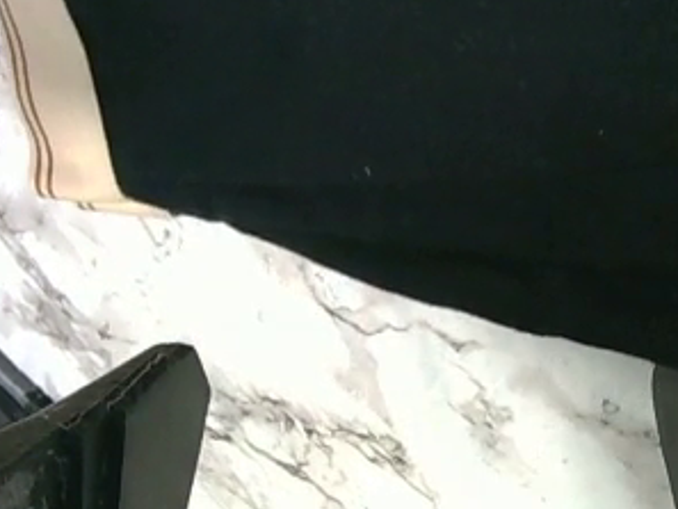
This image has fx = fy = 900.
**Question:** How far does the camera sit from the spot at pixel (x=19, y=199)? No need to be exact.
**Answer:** 38 cm

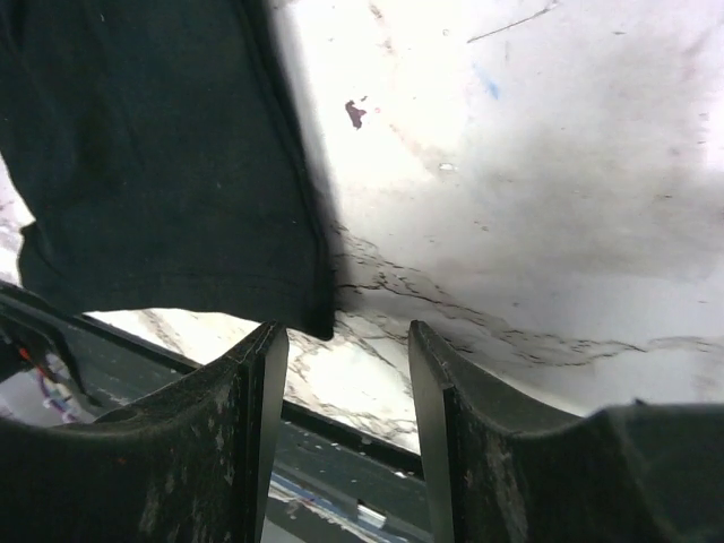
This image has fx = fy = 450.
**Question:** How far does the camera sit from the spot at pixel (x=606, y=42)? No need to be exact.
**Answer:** 9 cm

